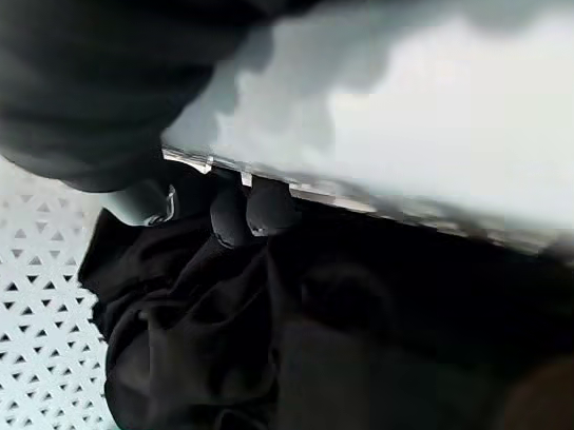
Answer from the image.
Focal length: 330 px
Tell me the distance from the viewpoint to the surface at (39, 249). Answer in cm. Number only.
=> 17.6
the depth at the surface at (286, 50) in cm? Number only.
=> 6.5
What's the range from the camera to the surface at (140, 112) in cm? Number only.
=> 6.8
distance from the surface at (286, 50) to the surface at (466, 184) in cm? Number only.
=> 4.3
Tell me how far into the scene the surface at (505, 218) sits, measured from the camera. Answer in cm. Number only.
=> 6.8
